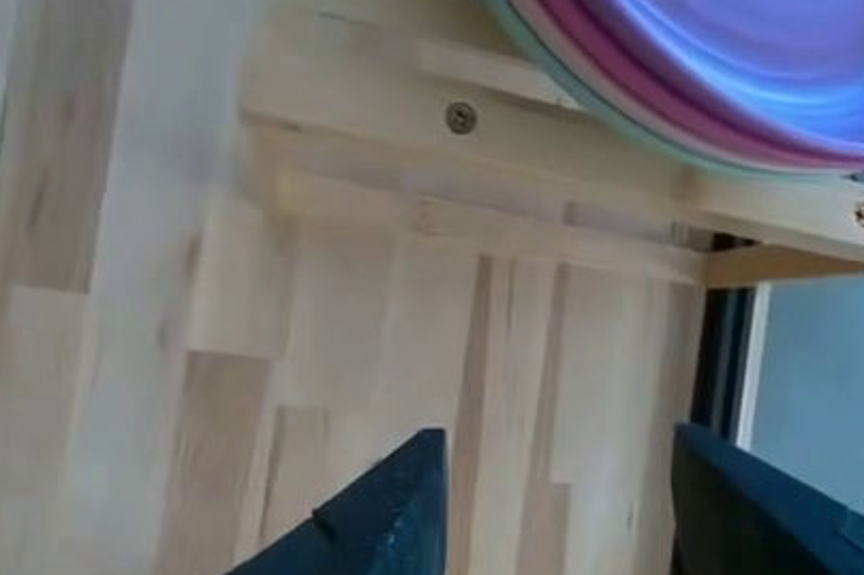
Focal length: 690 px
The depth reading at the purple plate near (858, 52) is 17.9 cm.
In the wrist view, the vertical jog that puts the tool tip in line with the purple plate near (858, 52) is 6.3 cm up.
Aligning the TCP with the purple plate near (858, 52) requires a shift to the right.
